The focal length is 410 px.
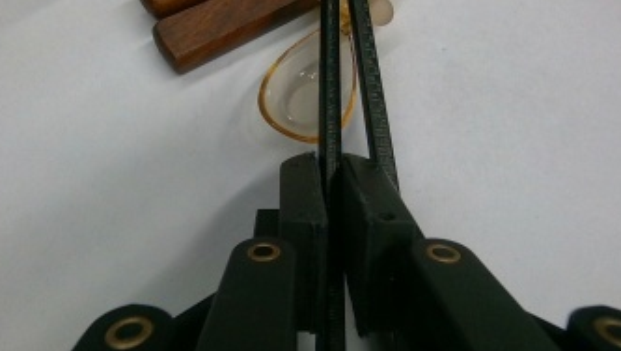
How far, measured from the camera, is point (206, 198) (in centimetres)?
11.4

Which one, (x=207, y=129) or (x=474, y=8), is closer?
(x=207, y=129)

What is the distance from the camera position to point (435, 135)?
12.8 cm

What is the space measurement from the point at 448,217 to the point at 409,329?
5.6 cm

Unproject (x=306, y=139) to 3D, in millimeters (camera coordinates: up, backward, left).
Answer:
(11, -122, 1)

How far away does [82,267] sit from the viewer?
0.341 feet

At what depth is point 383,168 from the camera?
0.087 m

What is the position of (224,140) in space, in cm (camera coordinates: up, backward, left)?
(1.0, -12.0, 2.6)

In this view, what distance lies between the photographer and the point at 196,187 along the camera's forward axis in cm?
11.4

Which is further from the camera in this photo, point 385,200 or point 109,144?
point 109,144

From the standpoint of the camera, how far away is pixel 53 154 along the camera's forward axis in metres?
0.114

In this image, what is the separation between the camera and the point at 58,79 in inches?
4.81

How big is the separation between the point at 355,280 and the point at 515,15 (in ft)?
0.403

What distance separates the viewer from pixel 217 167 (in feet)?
0.384

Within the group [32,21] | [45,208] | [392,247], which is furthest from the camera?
[32,21]

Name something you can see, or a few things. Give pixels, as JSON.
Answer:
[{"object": "clear plastic spoon", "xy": [308, 98]}]

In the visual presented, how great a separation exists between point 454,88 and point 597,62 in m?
0.055

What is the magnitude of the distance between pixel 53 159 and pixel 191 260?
0.051m
